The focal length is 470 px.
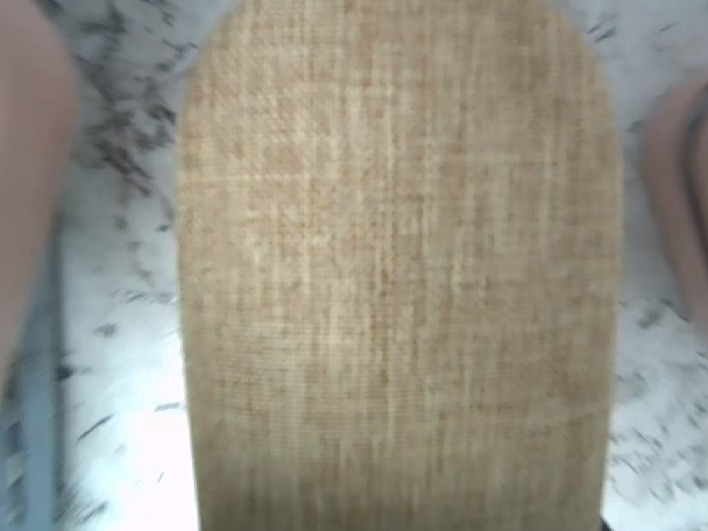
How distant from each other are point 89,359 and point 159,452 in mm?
30

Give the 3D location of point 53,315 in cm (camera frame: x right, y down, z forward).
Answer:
(-7.6, 1.2, 12.9)

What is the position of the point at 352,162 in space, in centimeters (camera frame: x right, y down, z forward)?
(0.0, -1.1, 5.3)

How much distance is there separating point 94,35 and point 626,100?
0.420ft

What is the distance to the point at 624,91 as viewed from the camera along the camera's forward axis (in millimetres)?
110

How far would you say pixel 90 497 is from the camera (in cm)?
13.9

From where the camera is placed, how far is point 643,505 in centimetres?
13.1

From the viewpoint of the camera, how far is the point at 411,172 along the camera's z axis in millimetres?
53

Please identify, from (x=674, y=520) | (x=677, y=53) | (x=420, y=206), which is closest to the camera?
(x=420, y=206)

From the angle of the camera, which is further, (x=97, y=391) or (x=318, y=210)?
(x=97, y=391)

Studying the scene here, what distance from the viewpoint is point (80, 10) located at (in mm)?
115

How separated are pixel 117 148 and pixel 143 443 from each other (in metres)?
0.07

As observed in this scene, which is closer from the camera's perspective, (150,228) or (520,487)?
(520,487)

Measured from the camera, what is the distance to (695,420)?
0.411ft

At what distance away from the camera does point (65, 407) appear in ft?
0.44

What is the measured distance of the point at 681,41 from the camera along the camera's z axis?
107mm

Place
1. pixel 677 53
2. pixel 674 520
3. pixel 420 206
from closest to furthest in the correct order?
pixel 420 206, pixel 677 53, pixel 674 520

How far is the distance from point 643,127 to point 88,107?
13.6 cm

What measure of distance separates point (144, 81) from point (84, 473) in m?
0.10

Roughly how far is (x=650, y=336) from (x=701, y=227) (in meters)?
0.04

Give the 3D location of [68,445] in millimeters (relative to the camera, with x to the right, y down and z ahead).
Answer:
(-76, 45, 136)

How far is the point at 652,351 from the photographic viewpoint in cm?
12.2

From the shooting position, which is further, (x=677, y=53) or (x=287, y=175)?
(x=677, y=53)
